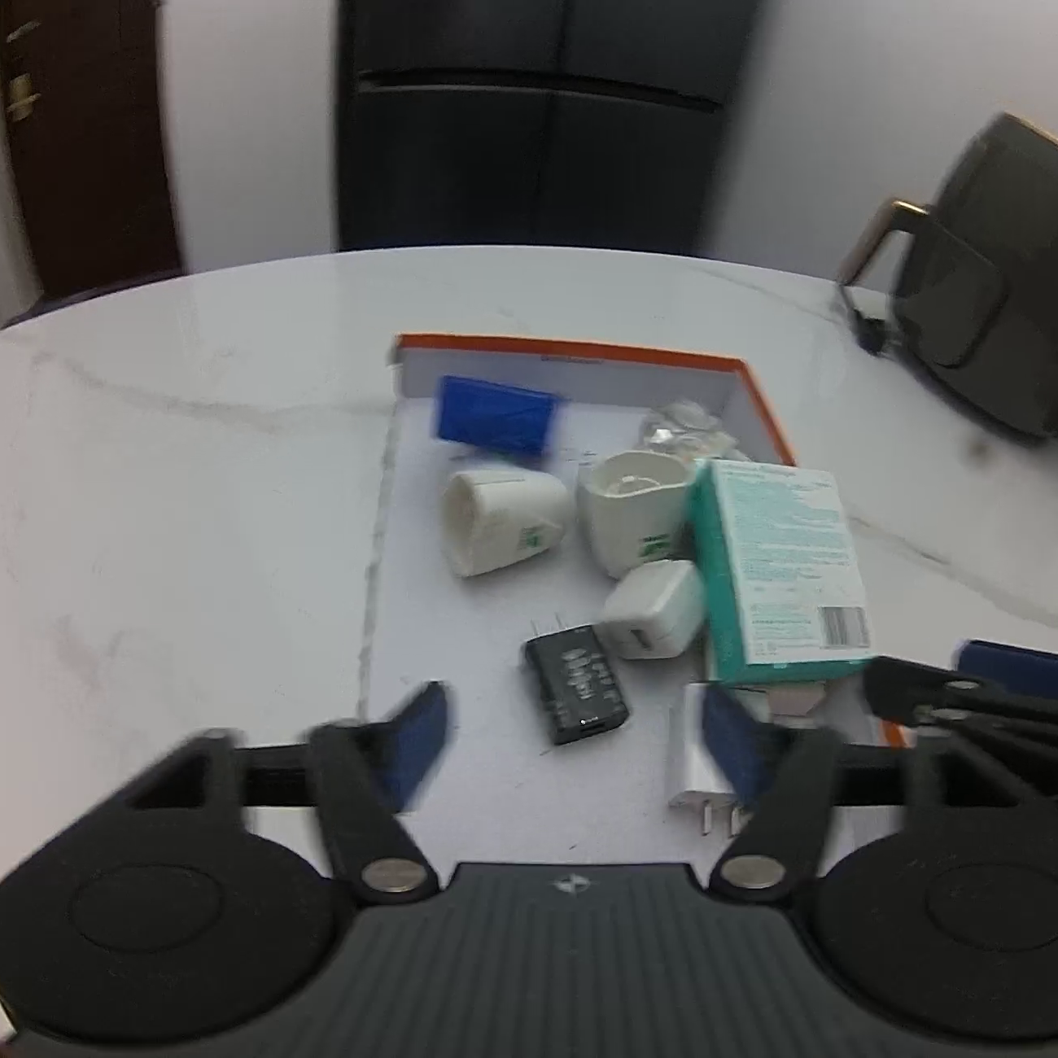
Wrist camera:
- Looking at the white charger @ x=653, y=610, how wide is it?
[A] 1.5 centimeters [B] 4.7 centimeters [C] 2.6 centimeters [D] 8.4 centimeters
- B
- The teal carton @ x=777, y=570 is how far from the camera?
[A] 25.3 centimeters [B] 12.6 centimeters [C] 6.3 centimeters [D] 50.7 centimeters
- A
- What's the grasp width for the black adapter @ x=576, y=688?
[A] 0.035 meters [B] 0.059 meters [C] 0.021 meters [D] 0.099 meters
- A
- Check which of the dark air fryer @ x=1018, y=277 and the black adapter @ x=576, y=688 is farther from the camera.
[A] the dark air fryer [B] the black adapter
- A
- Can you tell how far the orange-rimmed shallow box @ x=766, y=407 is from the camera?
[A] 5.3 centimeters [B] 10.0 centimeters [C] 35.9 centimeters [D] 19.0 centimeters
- C
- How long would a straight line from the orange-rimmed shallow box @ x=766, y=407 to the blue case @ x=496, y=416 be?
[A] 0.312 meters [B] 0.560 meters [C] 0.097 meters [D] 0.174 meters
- D
